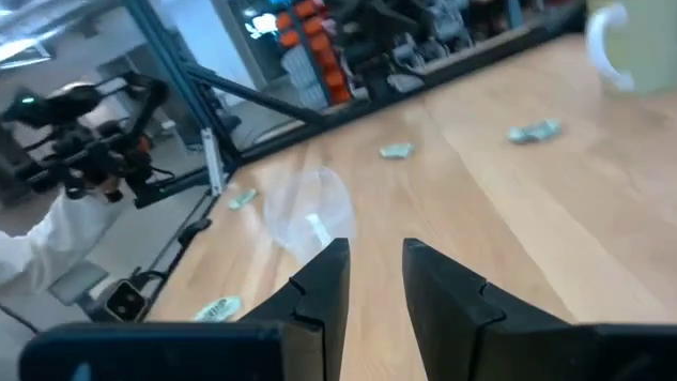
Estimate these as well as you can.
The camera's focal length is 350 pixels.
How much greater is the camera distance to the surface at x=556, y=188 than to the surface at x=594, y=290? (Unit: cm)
9.1 cm
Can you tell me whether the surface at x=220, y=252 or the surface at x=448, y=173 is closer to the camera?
the surface at x=448, y=173
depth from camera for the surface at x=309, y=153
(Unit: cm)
66.5 cm
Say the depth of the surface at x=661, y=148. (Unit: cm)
30.1 cm
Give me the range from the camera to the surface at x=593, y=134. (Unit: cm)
35.6 cm
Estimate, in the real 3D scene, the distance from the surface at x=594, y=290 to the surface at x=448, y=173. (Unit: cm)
20.8 cm
